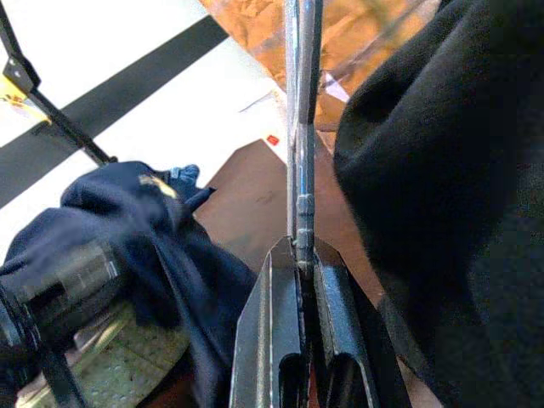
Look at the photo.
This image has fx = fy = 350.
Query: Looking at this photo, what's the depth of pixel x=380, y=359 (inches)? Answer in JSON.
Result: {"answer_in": 2.5}
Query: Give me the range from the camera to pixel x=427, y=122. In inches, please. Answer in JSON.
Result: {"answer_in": 3.1}
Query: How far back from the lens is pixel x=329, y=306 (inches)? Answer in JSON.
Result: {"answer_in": 2.8}
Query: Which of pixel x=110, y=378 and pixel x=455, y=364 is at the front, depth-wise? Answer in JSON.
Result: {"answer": "pixel x=455, y=364"}
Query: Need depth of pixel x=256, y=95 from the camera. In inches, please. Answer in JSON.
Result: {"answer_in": 20.7}
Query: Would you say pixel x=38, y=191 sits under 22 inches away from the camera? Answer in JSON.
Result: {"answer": false}
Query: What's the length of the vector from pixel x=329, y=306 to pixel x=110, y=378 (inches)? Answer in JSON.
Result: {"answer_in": 11.7}
